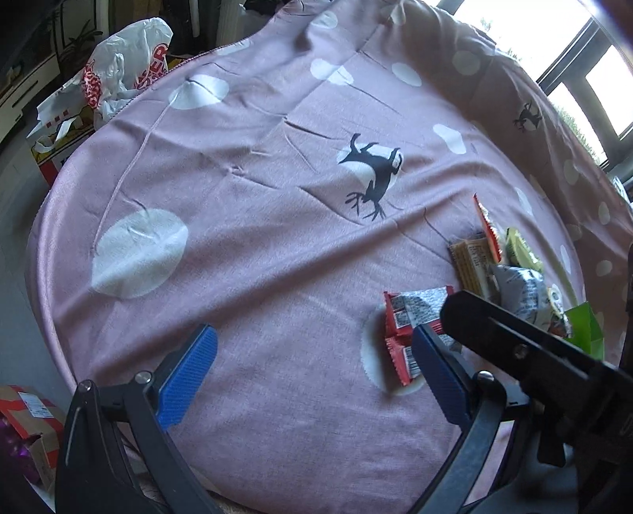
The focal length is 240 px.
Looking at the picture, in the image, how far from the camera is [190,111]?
169 mm

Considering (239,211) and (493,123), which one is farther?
(493,123)

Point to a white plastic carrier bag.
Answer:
[118,67]

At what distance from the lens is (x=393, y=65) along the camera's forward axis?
1.078ft

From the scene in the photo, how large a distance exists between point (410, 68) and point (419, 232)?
393 mm

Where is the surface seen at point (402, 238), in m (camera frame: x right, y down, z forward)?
(0.069, -0.017, 0.186)

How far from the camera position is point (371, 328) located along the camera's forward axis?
5.83 inches

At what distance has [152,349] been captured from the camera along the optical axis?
10.2cm

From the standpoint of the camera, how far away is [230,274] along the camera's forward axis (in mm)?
132

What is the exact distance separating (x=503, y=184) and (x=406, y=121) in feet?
0.654

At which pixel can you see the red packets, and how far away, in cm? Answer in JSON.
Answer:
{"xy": [407, 328], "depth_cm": 14.5}

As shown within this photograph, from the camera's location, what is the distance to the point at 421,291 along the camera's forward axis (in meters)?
0.159

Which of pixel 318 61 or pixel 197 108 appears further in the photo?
pixel 318 61

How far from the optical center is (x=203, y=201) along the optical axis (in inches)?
5.68

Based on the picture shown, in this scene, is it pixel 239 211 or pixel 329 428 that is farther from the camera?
pixel 239 211

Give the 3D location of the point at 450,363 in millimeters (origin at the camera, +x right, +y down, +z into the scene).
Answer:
(49, 38, 73)

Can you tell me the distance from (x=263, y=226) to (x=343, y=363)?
9.6 cm

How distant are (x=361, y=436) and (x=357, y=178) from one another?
184 mm

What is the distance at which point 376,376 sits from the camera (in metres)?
0.136
